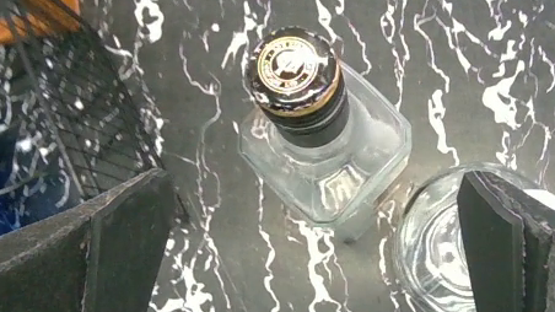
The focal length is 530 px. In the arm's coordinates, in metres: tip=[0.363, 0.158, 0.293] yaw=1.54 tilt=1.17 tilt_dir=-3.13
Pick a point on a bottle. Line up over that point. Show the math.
Bottle: pixel (323, 133)
Where the gripper would land: (348, 223)
Error right in the image ≈ -0.003 m
Error up in the image ≈ 0.023 m
Image right, in the arm's axes = (cos(yaw), sin(yaw)) = (cos(1.54), sin(1.54)) = (0.031, 1.000)
Image up, in the arm's axes = (-sin(yaw), cos(yaw)) = (-1.000, 0.031)
Move = error right × image right + error up × image up = -0.003 × (0.031, 1.000) + 0.023 × (-1.000, 0.031) = (-0.023, -0.002) m
Goal = tip + move = (0.363, 0.158) + (-0.023, -0.002) = (0.340, 0.156) m
Distance to move = √((-0.023)² + (-0.002)²) = 0.023 m
Lined up before the move (within 0.02 m)? 0.023 ≥ 0.02, so no
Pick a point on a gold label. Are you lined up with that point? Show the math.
Gold label: pixel (287, 59)
Where the gripper would land: (348, 223)
Error right in the image ≈ -0.009 m
Error up in the image ≈ 0.037 m
Image right, in the arm's axes = (cos(yaw), sin(yaw)) = (cos(1.54), sin(1.54)) = (0.031, 1.000)
Image up, in the arm's axes = (-sin(yaw), cos(yaw)) = (-1.000, 0.031)
Move = error right × image right + error up × image up = -0.009 × (0.031, 1.000) + 0.037 × (-1.000, 0.031) = (-0.037, -0.008) m
Goal = tip + move = (0.363, 0.158) + (-0.037, -0.008) = (0.326, 0.150) m
Distance to move = √((-0.037)² + (-0.008)²) = 0.038 m
Lined up (within 0.02 m)? 0.038 ≥ 0.02, so no
